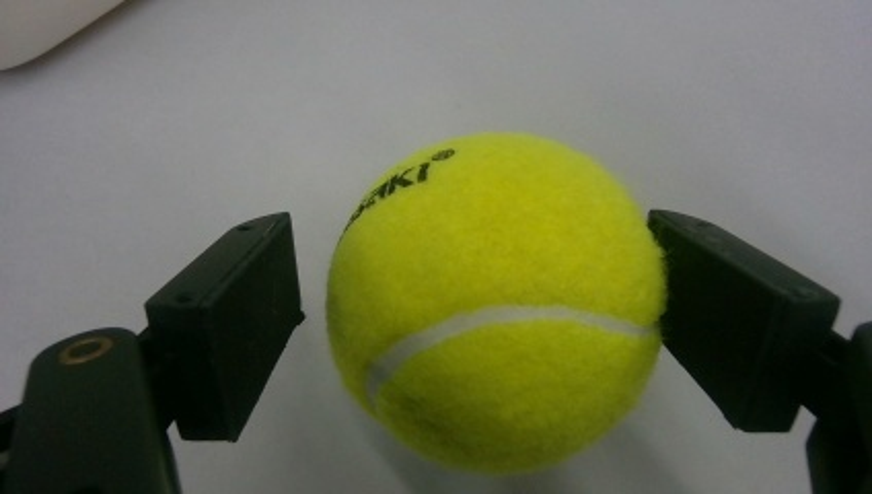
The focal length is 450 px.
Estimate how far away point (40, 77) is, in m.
0.156
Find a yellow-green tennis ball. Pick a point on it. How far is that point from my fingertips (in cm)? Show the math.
Where the fingertips would meet: pixel (470, 272), depth ~ 11.2 cm
Yellow-green tennis ball: pixel (498, 289), depth ~ 6.8 cm
Ahead = object depth - fingertip depth = 6.8 - 11.2 = -4.4 cm
Right of the fingertips ~ 0.1 cm
Down from the fingertips ~ 0.0 cm
Distance = sqrt(ahead**2 + right**2 + down**2) = sqrt((-4.4)**2 + 0.1**2 + 0.0**2) = 4.4 cm
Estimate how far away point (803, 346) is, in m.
0.067
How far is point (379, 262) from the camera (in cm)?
7.4
